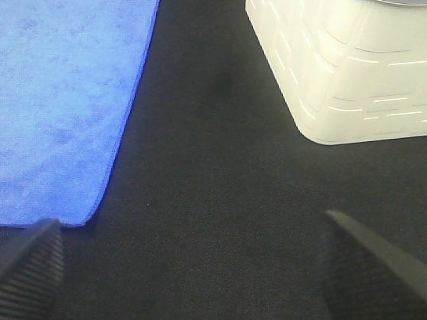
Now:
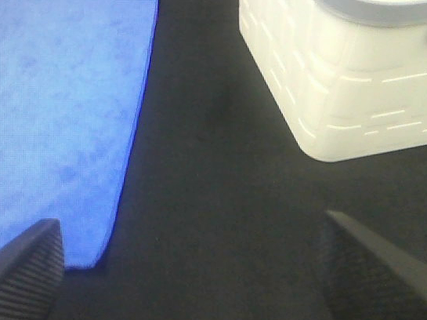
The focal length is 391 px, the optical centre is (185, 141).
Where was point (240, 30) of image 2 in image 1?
[246, 9]
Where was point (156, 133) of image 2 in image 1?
[154, 104]
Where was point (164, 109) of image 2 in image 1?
[164, 82]
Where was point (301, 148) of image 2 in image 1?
[299, 129]
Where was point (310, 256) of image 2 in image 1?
[300, 233]
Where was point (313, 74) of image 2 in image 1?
[319, 52]
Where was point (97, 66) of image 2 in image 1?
[99, 33]
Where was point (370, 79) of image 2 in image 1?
[376, 60]
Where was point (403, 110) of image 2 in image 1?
[404, 97]
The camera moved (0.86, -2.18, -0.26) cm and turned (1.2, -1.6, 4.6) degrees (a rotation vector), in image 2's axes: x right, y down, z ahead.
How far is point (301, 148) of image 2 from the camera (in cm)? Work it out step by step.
Same point in image 1: (299, 129)
Lens distortion: small
With the camera's turn undone = (299, 129) rotated by (-1.2, 1.6, -4.6) degrees = (310, 128)
Shift in y = 128 - 148 = -20 px
Pixels from centre = 128 - 141 = -13 px
Depth = (focal length * move down - pixels from centre * move ahead) / shift = (391 * (-2.18) - (-13) * (-0.26)) / (-20) = (-852.38 - 3.38) / (-20) = -855.76 / (-20) = 42.8 cm
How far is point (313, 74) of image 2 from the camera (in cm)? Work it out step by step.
Same point in image 1: (319, 52)
Lens distortion: small
With the camera's turn undone = (319, 52) rotated by (-1.2, 1.6, -4.6) degrees = (323, 49)
Shift in y = 49 - 74 = -25 px
Pixels from centre = 49 - 141 = -92 px
Depth = (focal length * move down - pixels from centre * move ahead) / shift = (391 * (-2.18) - (-92) * (-0.26)) / (-25) = (-852.38 - 23.92) / (-25) = -876.3 / (-25) = 35.1 cm
